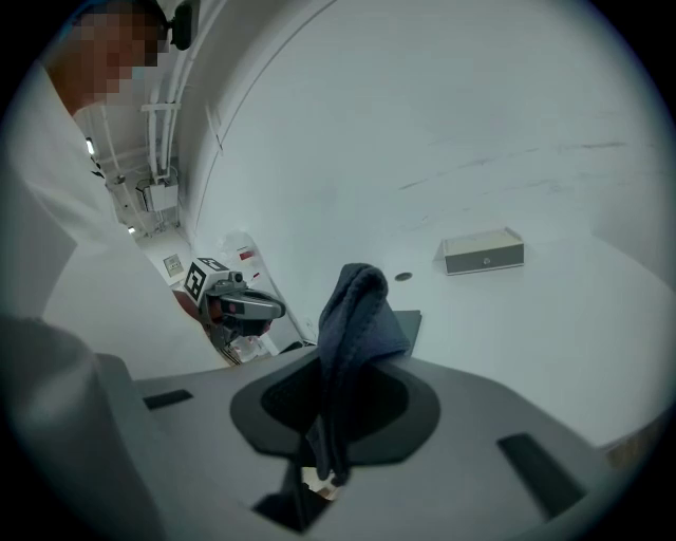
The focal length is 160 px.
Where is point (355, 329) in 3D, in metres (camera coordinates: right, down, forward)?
(0.010, 0.036, 0.091)

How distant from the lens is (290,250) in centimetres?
99.1

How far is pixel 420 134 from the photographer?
1.235ft

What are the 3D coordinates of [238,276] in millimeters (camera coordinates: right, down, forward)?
(-197, 14, 281)

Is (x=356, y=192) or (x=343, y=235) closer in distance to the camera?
(x=356, y=192)

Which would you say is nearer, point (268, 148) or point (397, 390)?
point (397, 390)

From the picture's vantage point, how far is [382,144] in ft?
1.49

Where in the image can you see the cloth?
[356, 321]

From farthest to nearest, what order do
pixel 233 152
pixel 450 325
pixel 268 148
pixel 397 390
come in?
1. pixel 233 152
2. pixel 268 148
3. pixel 450 325
4. pixel 397 390

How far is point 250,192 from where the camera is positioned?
38.86 inches

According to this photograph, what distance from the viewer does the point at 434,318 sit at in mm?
297

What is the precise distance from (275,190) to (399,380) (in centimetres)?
101.6

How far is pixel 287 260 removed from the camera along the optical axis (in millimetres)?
1056

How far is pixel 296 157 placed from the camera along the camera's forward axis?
2.193ft

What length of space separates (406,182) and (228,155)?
4.465ft

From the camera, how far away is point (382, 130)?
43.0cm

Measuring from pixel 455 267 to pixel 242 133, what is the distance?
1.40m

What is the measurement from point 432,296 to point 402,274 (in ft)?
0.65
